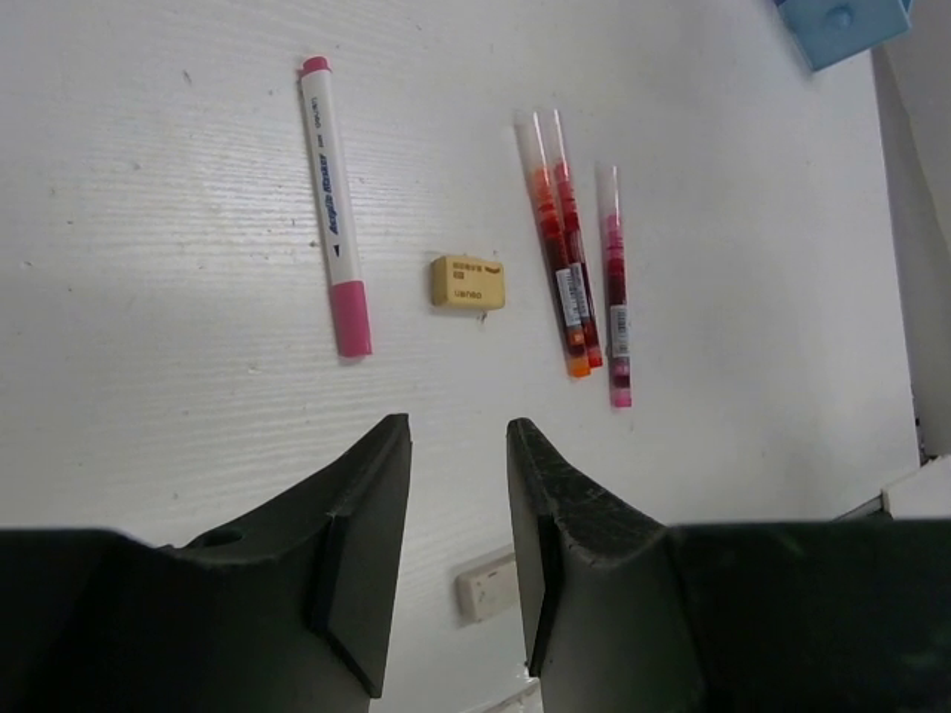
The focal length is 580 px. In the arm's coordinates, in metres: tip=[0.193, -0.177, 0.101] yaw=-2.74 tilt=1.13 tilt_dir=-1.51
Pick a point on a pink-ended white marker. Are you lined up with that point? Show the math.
Pink-ended white marker: at (348, 293)
Spot straight below the gripper: (320, 433)
Gap right in the image ≈ 0.007 m
Gap up in the image ≈ 0.056 m
Image right, in the arm's axes = (cos(yaw), sin(yaw)) = (cos(-2.74), sin(-2.74)) = (-0.920, -0.391)
Image up, in the arm's axes = (-sin(yaw), cos(yaw)) = (0.391, -0.920)
Move = gap right × image right + gap up × image up = 0.007 × (-0.920, -0.391) + 0.056 × (0.391, -0.920) = (0.015, -0.054) m
Goal = tip + move = (0.193, -0.177) + (0.015, -0.054) = (0.208, -0.231) m
Distance to move = √(0.015² + (-0.054)²) = 0.056 m
Lined up (within 0.02 m)? 0.056 ≥ 0.02, so no
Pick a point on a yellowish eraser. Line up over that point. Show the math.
Yellowish eraser: at (470, 282)
Spot straight below the gripper: (320, 433)
Gap right in the image ≈ 0.062 m
Gap up in the image ≈ 0.067 m
Image right, in the arm's axes = (cos(yaw), sin(yaw)) = (cos(-2.74), sin(-2.74)) = (-0.920, -0.391)
Image up, in the arm's axes = (-sin(yaw), cos(yaw)) = (0.391, -0.920)
Move = gap right × image right + gap up × image up = 0.062 × (-0.920, -0.391) + 0.067 × (0.391, -0.920) = (-0.031, -0.086) m
Goal = tip + move = (0.193, -0.177) + (-0.031, -0.086) = (0.162, -0.263) m
Distance to move = √((-0.031)² + (-0.086)²) = 0.091 m
Already lined up (within 0.02 m)? 0.091 ≥ 0.02, so no
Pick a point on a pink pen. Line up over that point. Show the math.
Pink pen: at (609, 196)
Spot straight below the gripper: (320, 433)
Gap right in the image ≈ 0.171 m
Gap up in the image ≈ 0.139 m
Image right, in the arm's axes = (cos(yaw), sin(yaw)) = (cos(-2.74), sin(-2.74)) = (-0.920, -0.391)
Image up, in the arm's axes = (-sin(yaw), cos(yaw)) = (0.391, -0.920)
Move = gap right × image right + gap up × image up = 0.171 × (-0.920, -0.391) + 0.139 × (0.391, -0.920) = (-0.103, -0.195) m
Goal = tip + move = (0.193, -0.177) + (-0.103, -0.195) = (0.090, -0.372) m
Distance to move = √((-0.103)² + (-0.195)²) = 0.221 m
Already lined up (within 0.02 m)? 0.221 ≥ 0.02, so no
